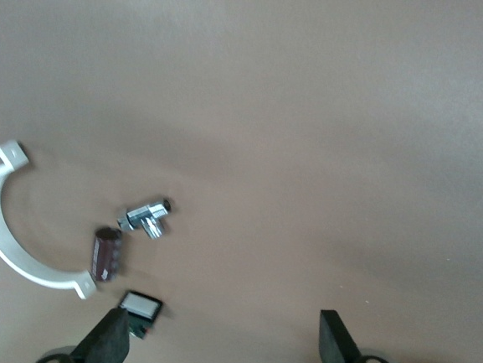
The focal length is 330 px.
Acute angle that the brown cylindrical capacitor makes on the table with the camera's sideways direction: 77 degrees
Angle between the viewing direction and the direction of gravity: 20 degrees
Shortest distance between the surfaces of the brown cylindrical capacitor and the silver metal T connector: 1.8 cm
